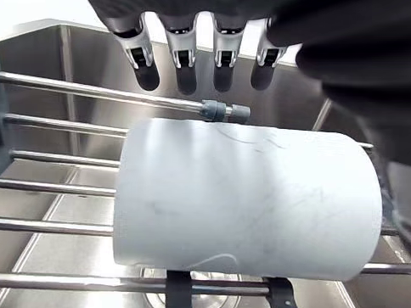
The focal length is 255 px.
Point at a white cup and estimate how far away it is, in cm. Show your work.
Pixel: (248, 204)
Edges: (116, 190), (382, 210)
Size in the image = √((382 − 116)² + (210 − 190)²) = 267 px
Real size ≈ 11.3 cm
Depth = focal length × real size / size in the image = 255 × 11.3 / 267 = 10.8 cm
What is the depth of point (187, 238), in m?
0.10
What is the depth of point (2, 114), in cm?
18.9
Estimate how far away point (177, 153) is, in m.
0.11
